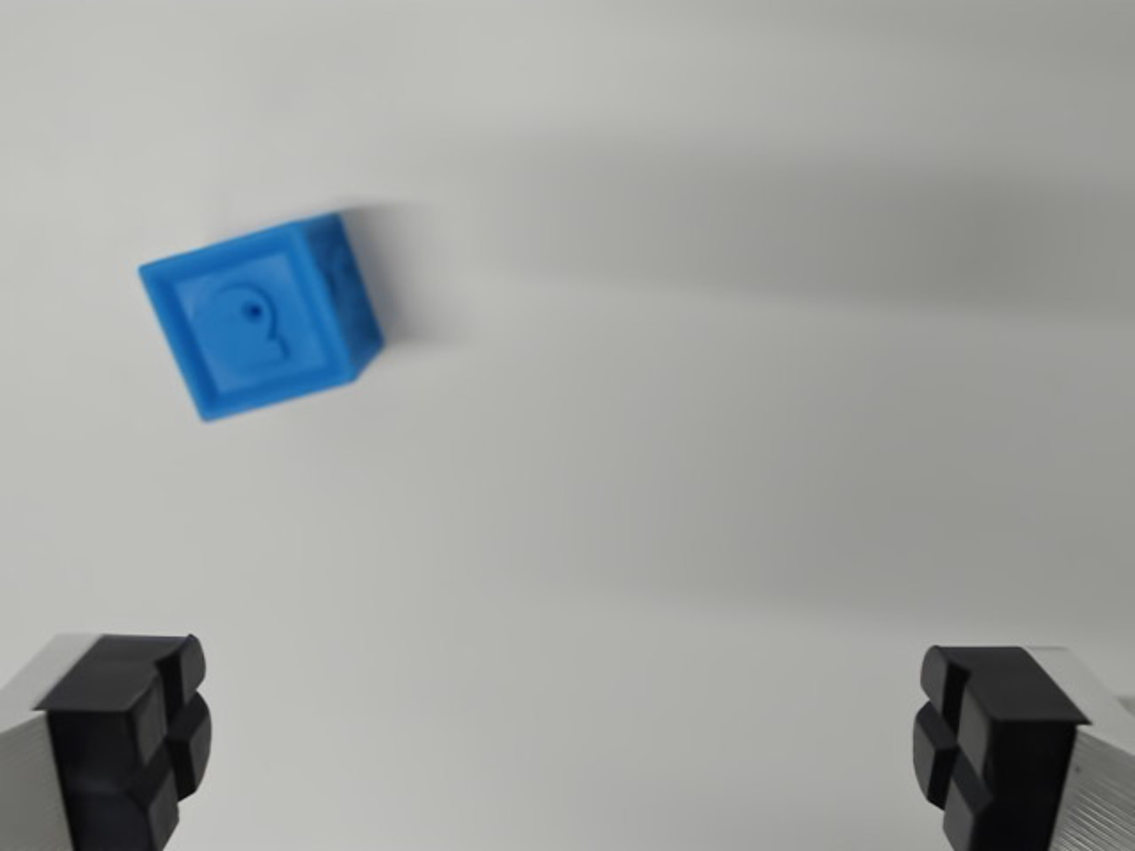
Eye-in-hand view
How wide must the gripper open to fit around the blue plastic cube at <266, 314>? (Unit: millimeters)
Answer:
Around 70 millimeters, I'd say.
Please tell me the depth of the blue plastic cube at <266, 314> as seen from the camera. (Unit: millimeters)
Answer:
Estimated at 292 millimeters.
